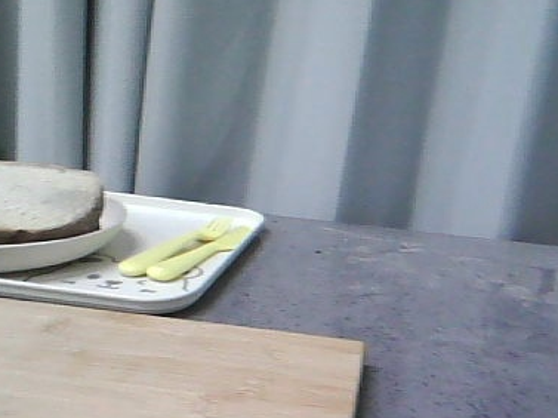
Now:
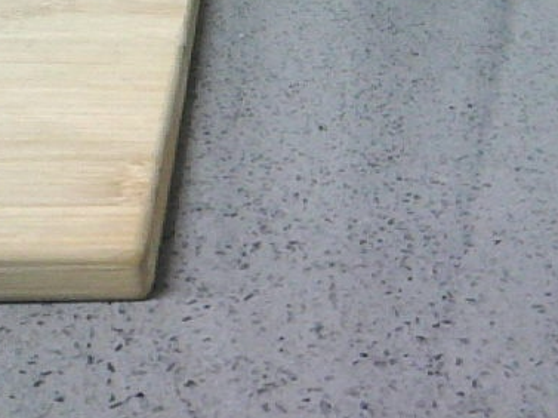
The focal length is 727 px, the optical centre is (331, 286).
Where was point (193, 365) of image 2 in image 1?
out of view
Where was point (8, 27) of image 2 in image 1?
[210, 411]
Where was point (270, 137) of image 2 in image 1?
out of view
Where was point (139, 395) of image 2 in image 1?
out of view
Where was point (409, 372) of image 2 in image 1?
out of view
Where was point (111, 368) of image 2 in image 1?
out of view
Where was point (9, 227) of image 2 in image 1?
out of view
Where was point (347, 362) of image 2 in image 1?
out of view
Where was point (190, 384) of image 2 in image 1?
out of view
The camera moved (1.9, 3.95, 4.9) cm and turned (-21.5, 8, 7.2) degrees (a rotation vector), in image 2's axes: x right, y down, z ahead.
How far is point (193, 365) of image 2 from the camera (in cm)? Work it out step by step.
Same point in image 1: out of view, so can't triangulate
Estimated depth ≈ 17.6 cm
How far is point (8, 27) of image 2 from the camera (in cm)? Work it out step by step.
Same point in image 1: (210, 411)
Lens distortion: small
With the camera's turn undone = (210, 411) rotated by (21.5, -8, -7.2) degrees = (101, 156)
Shift in y = 156 − 27 = 129 px
Pixels from centre = 156 − 286 = -130 px
Depth = (focal length × move down − pixels from centre × move ahead) / shift = (727 × 3.95 − (-130) × 4.9) / 129 = (2871.65 − (-637)) / 129 = 3508.65 / 129 = 27.2 cm
